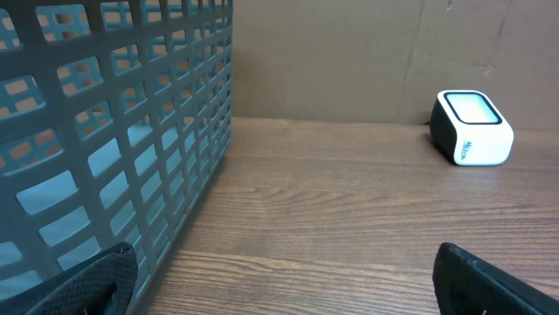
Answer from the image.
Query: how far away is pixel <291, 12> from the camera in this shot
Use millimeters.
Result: The depth is 523 mm.
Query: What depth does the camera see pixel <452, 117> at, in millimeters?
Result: I'd estimate 452 mm.
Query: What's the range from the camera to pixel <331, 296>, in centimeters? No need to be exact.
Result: Somewhere near 26 cm.
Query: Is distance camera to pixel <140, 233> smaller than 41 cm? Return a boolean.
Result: true
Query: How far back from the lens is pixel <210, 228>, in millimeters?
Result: Roughly 340 mm from the viewpoint.
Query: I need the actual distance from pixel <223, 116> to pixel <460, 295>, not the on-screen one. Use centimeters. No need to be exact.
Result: The distance is about 34 cm.
